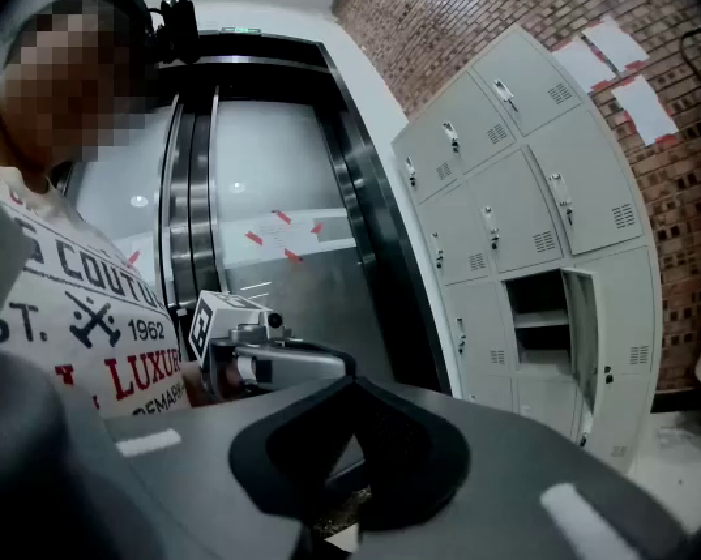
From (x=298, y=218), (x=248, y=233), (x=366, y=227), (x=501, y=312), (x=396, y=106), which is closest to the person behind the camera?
(x=501, y=312)

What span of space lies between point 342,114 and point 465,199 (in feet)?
3.217

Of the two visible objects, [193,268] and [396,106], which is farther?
[396,106]

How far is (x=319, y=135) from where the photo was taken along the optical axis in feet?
3.797

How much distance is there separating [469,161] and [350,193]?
26.68 inches

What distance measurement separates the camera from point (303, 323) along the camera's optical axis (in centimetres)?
90.0

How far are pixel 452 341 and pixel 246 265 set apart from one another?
1.107 metres

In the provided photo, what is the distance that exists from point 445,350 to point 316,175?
1226 mm

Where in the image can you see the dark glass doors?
(272, 225)

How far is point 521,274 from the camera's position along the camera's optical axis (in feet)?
1.989

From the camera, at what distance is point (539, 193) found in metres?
0.482

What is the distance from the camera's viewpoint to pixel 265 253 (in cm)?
89.2

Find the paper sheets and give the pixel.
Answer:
(624,62)

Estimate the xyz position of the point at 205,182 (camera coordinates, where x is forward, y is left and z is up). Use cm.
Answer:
(83.6, 74.8, 50.0)

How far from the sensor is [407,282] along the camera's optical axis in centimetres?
93.9

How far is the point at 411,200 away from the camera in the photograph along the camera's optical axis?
1.016m

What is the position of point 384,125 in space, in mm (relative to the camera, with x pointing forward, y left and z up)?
(1136, -217, 1053)

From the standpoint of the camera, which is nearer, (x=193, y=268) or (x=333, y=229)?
(x=193, y=268)

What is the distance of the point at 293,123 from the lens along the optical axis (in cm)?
110.2
